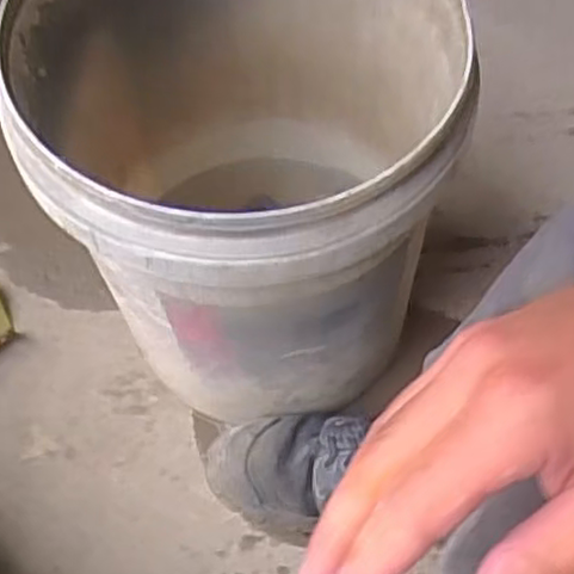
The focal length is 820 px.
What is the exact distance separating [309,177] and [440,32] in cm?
27.3

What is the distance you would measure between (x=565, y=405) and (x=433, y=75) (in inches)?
19.38

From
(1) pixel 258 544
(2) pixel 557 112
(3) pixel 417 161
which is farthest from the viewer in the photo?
(2) pixel 557 112

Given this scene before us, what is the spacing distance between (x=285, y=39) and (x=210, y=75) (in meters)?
0.08

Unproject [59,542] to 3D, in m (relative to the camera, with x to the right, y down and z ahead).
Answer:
(-0.206, 0.231, 0.738)

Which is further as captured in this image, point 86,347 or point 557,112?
point 557,112

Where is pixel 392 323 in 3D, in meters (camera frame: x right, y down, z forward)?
(0.089, 0.031, 0.688)

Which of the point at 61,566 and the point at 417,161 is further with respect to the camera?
the point at 61,566

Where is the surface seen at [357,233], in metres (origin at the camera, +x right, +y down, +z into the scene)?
(0.042, -0.032, 0.489)

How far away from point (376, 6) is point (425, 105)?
0.09 metres

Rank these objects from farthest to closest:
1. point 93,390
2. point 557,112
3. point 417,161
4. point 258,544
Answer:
1. point 557,112
2. point 93,390
3. point 258,544
4. point 417,161

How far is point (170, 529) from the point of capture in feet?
2.42

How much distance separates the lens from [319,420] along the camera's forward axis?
2.349 ft

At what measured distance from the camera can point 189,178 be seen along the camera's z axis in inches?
33.19

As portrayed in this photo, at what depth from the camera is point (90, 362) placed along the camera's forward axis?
828mm

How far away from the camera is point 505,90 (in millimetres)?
944

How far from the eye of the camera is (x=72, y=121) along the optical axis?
0.76 m

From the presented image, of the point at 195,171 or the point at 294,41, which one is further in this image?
the point at 195,171

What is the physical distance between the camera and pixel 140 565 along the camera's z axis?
0.72m

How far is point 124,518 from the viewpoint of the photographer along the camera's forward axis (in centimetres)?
74.6

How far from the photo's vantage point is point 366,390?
0.76 m

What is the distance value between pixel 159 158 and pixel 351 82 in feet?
0.66

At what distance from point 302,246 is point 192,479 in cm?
35.2
